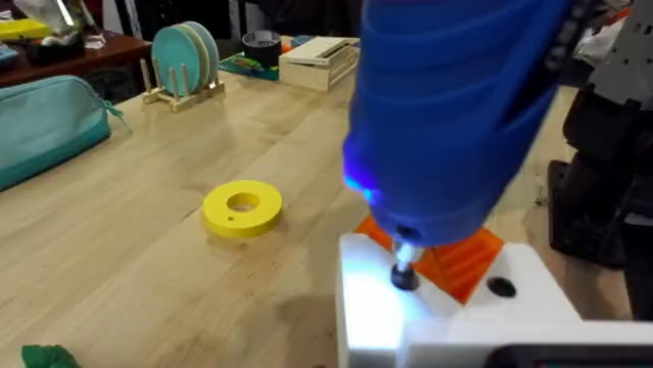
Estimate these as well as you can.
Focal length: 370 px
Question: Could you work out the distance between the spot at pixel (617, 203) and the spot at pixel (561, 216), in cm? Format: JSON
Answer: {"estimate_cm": 5.4}

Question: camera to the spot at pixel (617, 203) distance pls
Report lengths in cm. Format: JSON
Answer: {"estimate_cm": 40.9}

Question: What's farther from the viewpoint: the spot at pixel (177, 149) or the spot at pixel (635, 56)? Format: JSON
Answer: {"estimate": "spot at pixel (177, 149)"}

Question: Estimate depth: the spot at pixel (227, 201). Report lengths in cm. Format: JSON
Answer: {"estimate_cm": 42.8}

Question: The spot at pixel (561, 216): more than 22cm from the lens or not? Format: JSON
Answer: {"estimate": true}

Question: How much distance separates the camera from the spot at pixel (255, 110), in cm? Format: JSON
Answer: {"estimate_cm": 66.1}

